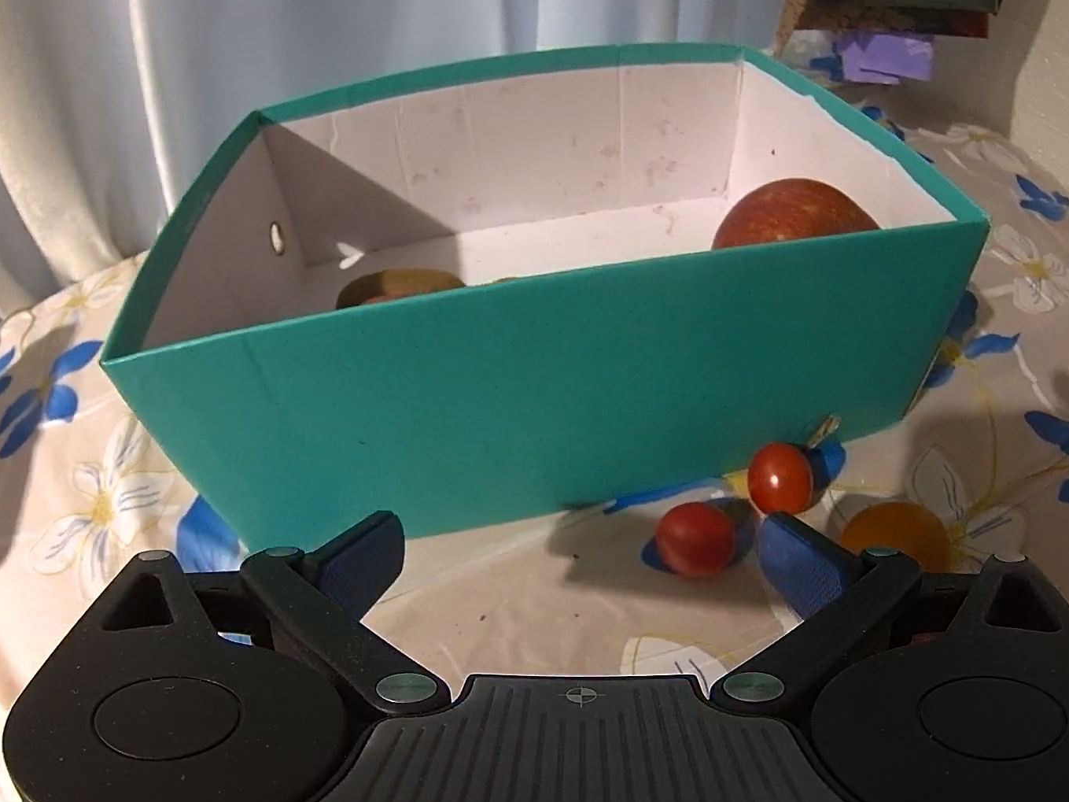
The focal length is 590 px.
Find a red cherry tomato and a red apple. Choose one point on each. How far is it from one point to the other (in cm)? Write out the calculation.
Red cherry tomato: at (693, 535), depth ≈ 18.5 cm
Red apple: at (789, 208), depth ≈ 18.0 cm
Difference across the image ≈ 11.2 cm
Depth difference = 18.5 - 18.0 = 0.5 cm
Straight-line distance = √(difference across the image² + depth difference²) = √(11.2² + 0.5²) = 11.2 cm
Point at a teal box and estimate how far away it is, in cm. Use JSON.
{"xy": [636, 357], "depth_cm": 16.1}
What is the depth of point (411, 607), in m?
0.189
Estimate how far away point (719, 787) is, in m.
0.044
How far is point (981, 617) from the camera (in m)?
0.065
